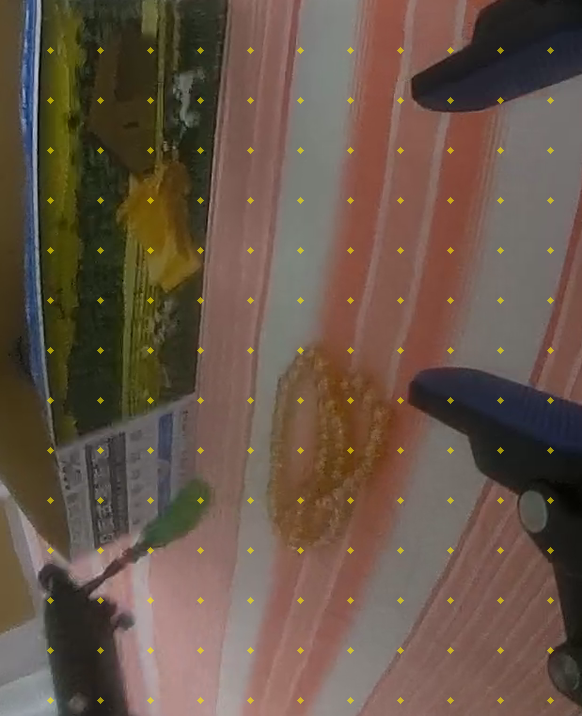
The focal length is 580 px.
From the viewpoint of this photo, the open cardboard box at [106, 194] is 194 millimetres away.
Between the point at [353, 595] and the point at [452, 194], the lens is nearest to the point at [452, 194].
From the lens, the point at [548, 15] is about 67 millimetres away.
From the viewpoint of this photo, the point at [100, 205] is 193 millimetres away.
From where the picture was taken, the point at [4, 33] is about 284 millimetres away.
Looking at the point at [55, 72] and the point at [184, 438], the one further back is the point at [184, 438].
